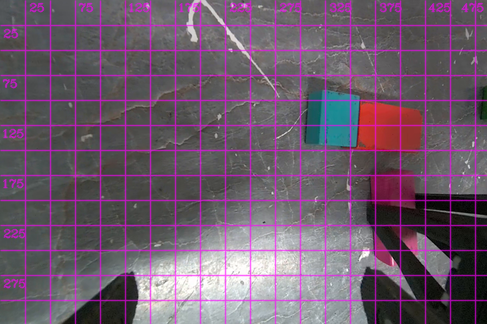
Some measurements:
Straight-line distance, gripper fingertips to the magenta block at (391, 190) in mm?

124

